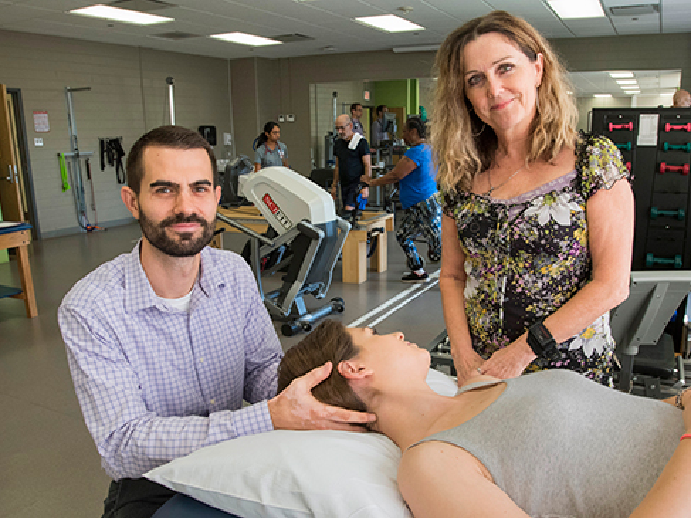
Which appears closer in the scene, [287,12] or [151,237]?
[151,237]

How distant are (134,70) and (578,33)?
287 inches

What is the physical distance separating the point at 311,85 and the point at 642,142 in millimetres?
9229

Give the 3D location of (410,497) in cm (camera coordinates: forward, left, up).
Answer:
(95, -11, -41)

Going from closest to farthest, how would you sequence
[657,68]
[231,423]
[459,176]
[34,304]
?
[231,423]
[459,176]
[34,304]
[657,68]

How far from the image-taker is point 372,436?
1210 millimetres

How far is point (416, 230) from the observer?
215 inches

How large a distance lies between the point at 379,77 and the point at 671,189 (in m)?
8.19

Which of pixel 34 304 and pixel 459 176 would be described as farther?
pixel 34 304

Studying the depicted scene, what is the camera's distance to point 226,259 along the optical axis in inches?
62.4

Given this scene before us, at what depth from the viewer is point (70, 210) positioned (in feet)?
28.9

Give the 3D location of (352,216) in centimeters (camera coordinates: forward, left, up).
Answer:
(549, -7, 42)

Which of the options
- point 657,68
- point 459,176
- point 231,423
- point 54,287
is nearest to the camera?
point 231,423

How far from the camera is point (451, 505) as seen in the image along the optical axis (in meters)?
0.88

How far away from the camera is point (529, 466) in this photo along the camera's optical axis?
3.12ft

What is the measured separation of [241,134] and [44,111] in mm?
4071

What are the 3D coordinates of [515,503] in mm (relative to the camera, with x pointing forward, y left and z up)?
(945, -296, -423)

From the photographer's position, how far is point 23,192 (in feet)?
26.9

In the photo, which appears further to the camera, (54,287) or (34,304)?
(54,287)

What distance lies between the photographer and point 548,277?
53.8 inches

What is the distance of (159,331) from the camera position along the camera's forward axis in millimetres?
1379

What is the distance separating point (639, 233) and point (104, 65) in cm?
872

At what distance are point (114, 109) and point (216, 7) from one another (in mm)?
3391
